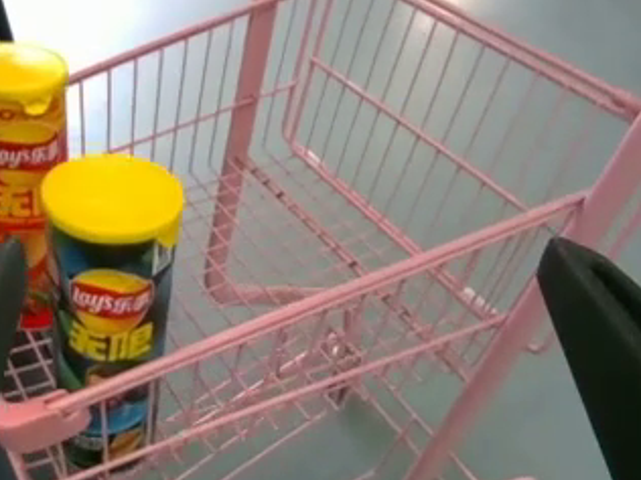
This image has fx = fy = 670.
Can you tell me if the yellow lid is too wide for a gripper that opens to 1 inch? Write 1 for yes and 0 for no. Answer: 1
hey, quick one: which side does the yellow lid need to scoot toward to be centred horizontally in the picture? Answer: Right.
